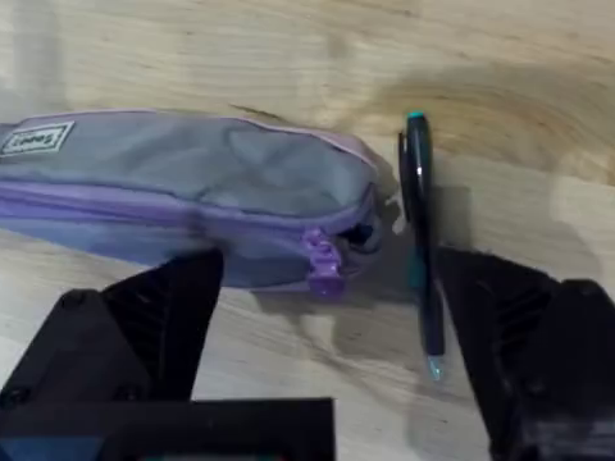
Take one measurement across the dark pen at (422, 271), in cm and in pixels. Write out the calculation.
Physical size: about 14.1 cm
Opposite edges: (412, 113), (429, 370)
Size in the image = sqrt((429 - 412)^2 + (370 - 113)^2) = 258 px
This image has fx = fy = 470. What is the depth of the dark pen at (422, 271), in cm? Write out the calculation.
Distance from the camera = focal length * physical size / size in the image = 470 * 14.1 / 258 = 25.7 cm
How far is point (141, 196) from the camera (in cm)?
19.3
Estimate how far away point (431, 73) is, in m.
0.238
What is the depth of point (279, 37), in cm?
25.0
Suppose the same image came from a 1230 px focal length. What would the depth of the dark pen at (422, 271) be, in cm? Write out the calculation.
Distance from the camera = focal length * physical size / size in the image = 1230 * 14.1 / 258 = 67.2 cm
